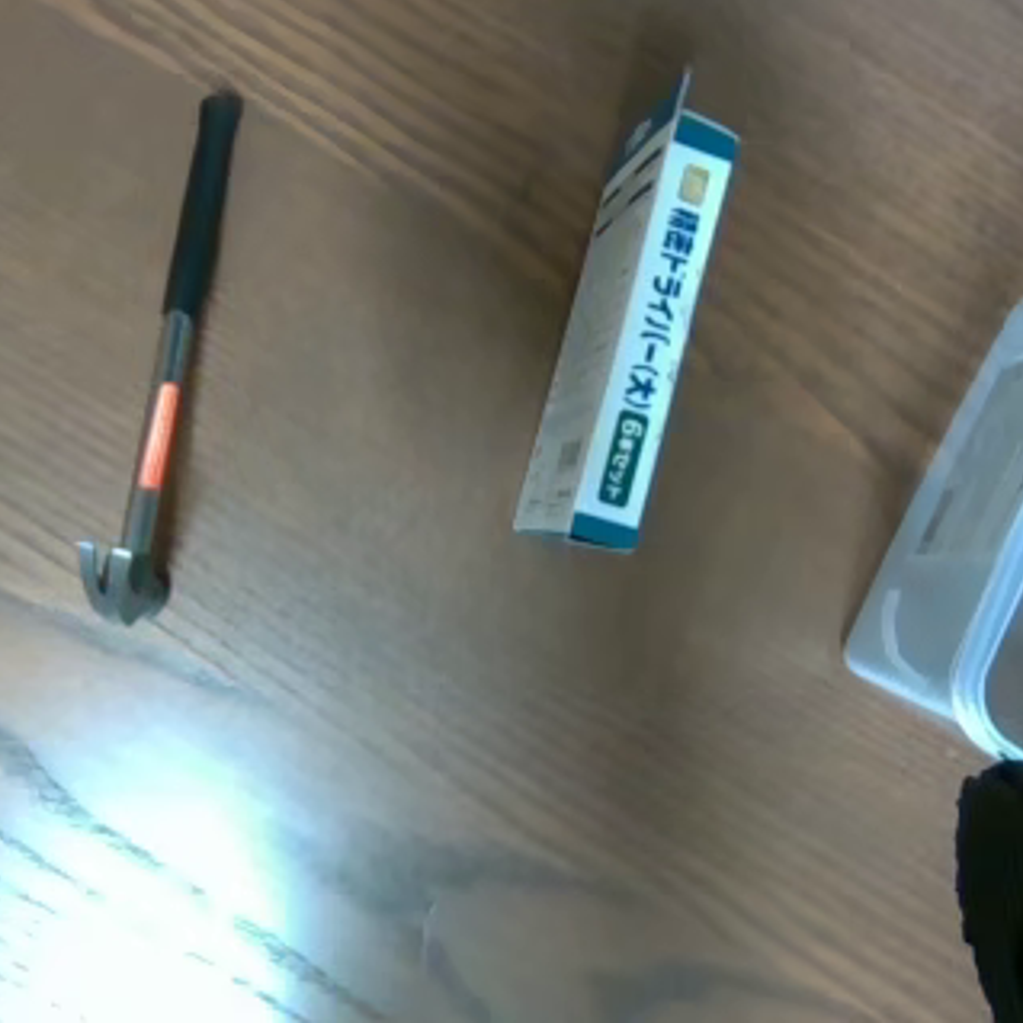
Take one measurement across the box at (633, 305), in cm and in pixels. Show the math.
True size ≈ 13.6 cm
Endpoints: (573, 541), (685, 107)
Size in pixels = sqrt((685 - 573)^2 + (541 - 107)^2) = 448 px
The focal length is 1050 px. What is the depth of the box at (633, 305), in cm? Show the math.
Distance from the camera = focal length * true size / size in pixels = 1050 * 13.6 / 448 = 31.9 cm
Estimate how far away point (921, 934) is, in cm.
38.1
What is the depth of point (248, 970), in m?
0.356
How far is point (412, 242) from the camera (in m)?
0.382
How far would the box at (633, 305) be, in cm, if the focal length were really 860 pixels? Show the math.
Distance from the camera = focal length * true size / size in pixels = 860 * 13.6 / 448 = 26.1 cm
